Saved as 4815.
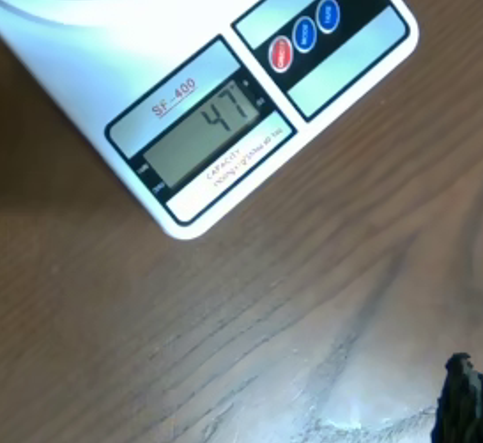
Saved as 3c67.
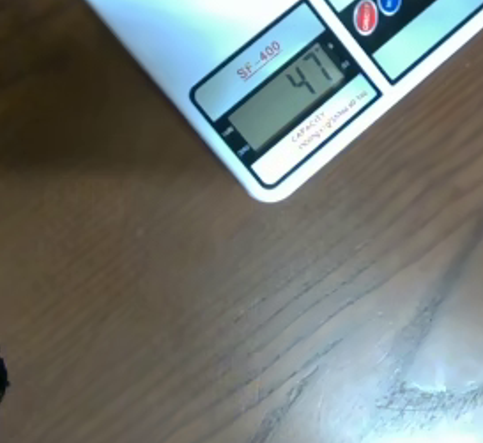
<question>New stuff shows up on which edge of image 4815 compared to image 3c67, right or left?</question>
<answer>Right</answer>
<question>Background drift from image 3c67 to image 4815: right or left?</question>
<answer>Left</answer>
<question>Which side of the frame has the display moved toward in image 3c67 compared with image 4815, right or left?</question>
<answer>Right</answer>
